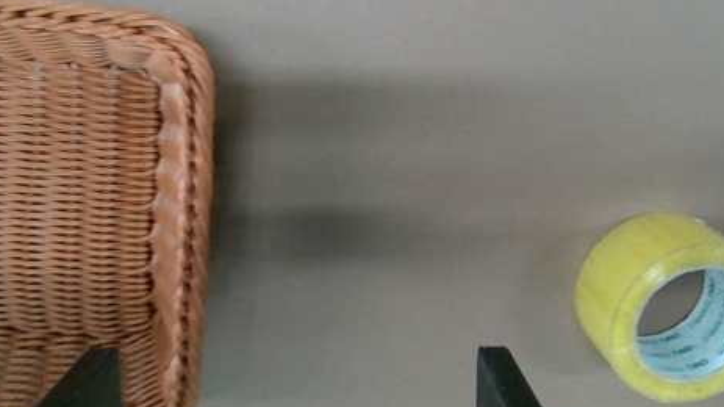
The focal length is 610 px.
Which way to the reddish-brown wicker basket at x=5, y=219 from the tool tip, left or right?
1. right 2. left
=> 2
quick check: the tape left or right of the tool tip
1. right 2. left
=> 1
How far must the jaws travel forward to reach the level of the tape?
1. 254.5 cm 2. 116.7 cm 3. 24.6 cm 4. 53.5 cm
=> 3
